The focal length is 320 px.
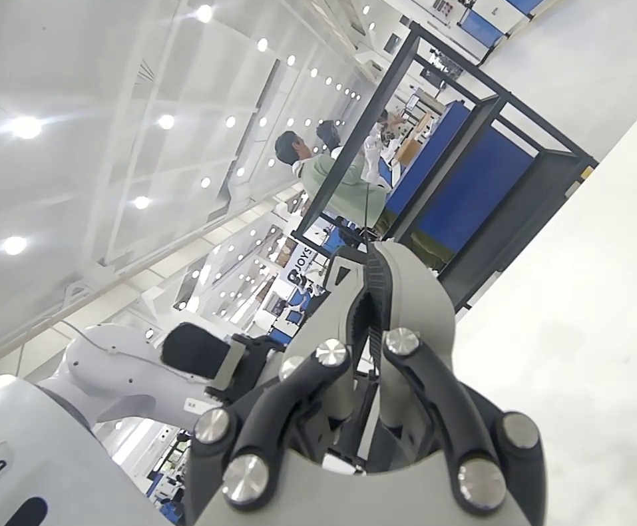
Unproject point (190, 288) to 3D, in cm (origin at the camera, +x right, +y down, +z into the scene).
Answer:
(-222.0, 46.3, 598.1)

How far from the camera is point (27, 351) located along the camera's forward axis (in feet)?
12.959

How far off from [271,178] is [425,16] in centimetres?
390.4

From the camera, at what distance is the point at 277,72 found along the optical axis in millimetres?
6081

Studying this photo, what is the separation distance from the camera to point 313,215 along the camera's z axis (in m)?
1.322

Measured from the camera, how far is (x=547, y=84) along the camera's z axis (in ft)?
8.481

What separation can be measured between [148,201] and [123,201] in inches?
17.43

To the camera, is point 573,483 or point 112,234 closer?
point 573,483

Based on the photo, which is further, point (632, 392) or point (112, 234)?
point (112, 234)

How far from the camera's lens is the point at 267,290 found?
234.98 inches

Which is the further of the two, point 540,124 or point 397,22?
point 397,22

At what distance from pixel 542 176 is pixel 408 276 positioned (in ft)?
4.445

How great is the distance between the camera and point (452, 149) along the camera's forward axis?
126.1cm

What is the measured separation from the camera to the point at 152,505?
0.375 metres

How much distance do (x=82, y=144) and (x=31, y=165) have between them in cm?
57.1

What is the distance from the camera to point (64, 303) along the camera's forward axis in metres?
4.518

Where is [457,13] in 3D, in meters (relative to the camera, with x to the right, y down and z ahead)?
(2.292, -4.111, 4.880)

